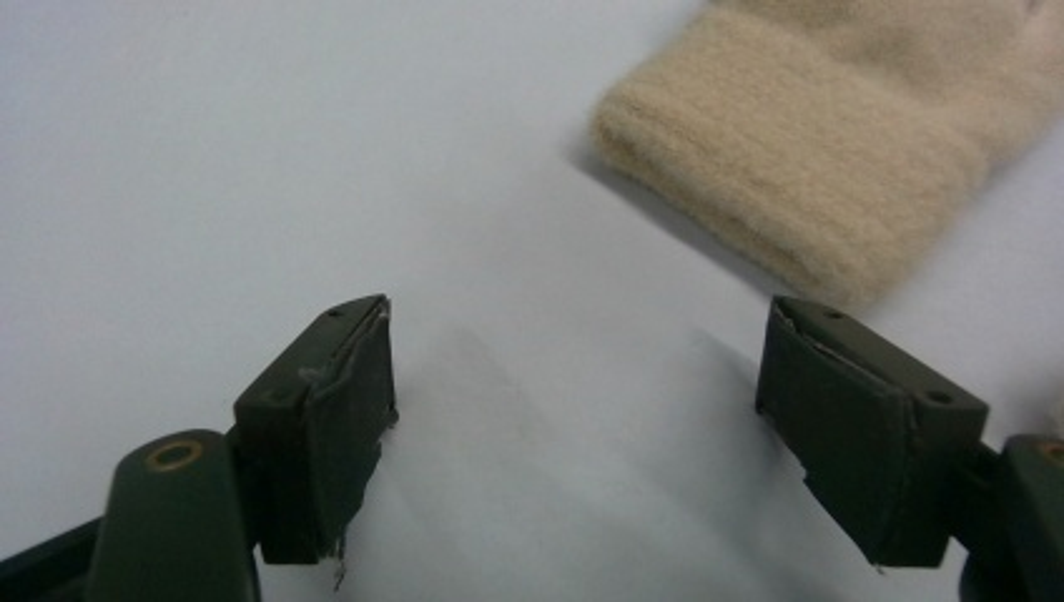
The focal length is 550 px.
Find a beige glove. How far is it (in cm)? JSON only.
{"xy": [806, 189], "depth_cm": 11.2}
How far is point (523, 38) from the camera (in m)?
0.165
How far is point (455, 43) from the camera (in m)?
0.163
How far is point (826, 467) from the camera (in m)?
0.075
